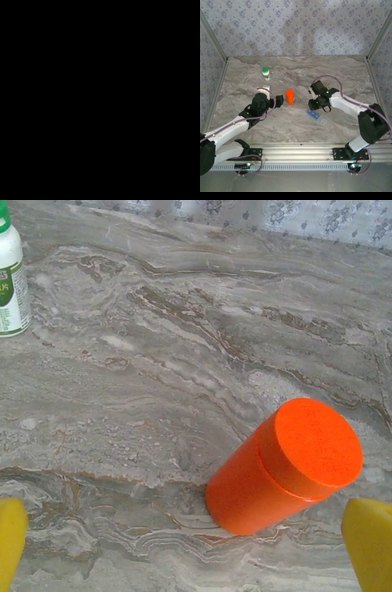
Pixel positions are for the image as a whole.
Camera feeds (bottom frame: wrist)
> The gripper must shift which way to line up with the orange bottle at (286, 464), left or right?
right
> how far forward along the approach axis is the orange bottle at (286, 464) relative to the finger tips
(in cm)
5.6
